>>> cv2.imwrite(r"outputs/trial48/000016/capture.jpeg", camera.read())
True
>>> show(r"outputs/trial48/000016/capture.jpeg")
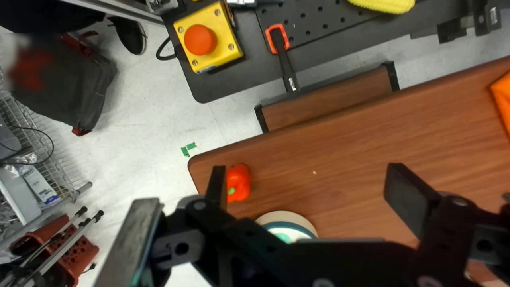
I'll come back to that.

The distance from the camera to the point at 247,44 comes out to 45.3 centimeters.
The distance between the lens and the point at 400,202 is 14.7 centimeters.
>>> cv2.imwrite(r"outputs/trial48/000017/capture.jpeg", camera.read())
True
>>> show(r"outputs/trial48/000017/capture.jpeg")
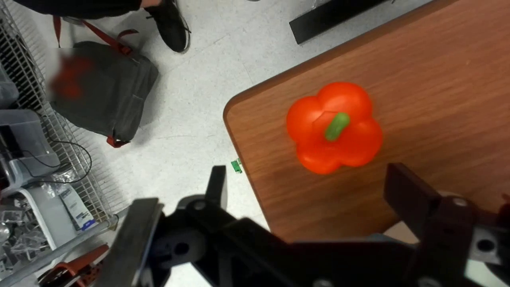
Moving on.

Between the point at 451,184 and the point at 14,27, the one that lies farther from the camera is the point at 14,27.
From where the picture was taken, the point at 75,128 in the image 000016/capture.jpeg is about 109.3 centimeters away.
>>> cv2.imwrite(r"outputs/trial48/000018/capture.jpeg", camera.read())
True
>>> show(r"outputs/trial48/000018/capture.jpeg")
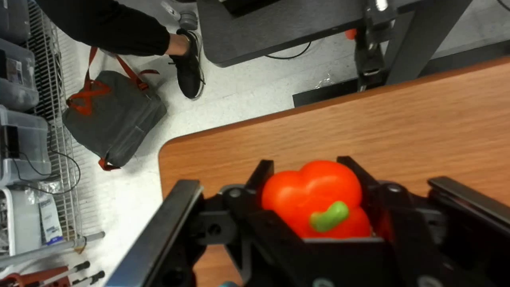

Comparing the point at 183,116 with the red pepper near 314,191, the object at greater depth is the point at 183,116.
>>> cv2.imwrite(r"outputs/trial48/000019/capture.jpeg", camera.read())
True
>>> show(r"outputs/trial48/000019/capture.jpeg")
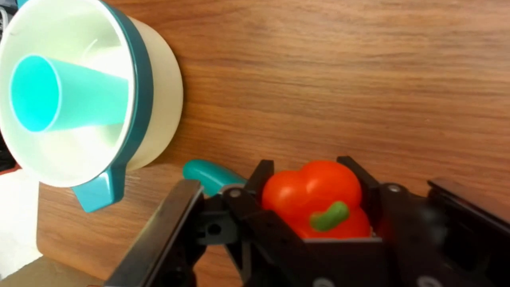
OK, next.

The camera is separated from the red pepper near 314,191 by 12.3 centimeters.
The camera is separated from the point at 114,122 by 22.6 centimeters.
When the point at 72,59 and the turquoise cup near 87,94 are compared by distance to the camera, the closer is the turquoise cup near 87,94.
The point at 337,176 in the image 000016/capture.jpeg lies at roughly 45.5 centimeters from the camera.
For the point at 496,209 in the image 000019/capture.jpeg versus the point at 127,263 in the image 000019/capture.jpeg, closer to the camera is the point at 127,263 in the image 000019/capture.jpeg.
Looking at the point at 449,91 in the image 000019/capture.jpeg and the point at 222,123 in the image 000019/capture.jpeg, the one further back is the point at 222,123 in the image 000019/capture.jpeg.
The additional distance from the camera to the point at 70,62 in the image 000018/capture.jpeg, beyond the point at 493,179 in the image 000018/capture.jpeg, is 105.9 centimeters.
